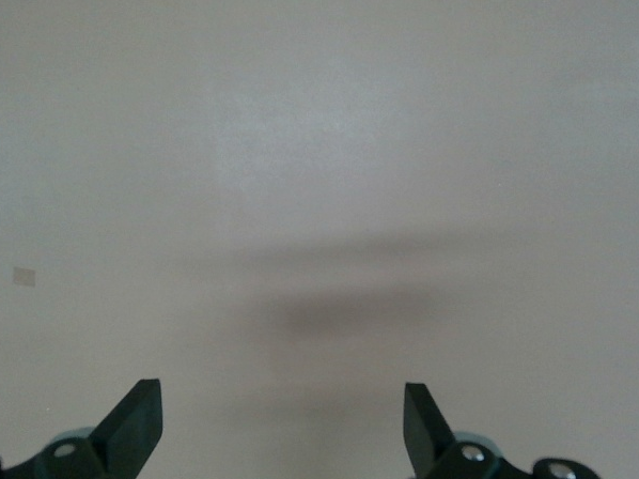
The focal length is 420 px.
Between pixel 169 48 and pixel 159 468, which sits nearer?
pixel 169 48

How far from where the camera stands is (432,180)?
0.531m

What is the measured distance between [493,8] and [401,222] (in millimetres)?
283

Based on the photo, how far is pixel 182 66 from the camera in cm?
51.2

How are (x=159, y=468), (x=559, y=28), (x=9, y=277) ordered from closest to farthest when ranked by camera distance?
(x=559, y=28), (x=9, y=277), (x=159, y=468)

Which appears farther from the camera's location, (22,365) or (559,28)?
(22,365)

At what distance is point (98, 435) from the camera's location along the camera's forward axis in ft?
0.367

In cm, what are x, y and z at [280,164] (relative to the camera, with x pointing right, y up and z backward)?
(-5.0, 9.6, -52.8)

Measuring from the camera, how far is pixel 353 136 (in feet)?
1.717

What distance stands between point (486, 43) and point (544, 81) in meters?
0.087

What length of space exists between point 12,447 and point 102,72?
0.546 meters

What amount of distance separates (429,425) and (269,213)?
1.438 ft

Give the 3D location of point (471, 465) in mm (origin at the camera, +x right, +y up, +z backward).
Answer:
(37, -54, -99)

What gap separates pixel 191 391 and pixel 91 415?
0.498 ft

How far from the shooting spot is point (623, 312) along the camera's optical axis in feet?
1.821

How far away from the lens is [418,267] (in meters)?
0.547

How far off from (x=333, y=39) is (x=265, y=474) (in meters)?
0.600

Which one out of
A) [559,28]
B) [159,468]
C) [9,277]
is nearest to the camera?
[559,28]

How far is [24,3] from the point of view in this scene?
50.2 centimetres

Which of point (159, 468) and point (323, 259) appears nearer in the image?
point (323, 259)

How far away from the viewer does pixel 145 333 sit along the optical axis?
0.562 meters

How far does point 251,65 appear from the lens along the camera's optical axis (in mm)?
511

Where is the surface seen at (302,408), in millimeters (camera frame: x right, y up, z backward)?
(-23, -237, -577)
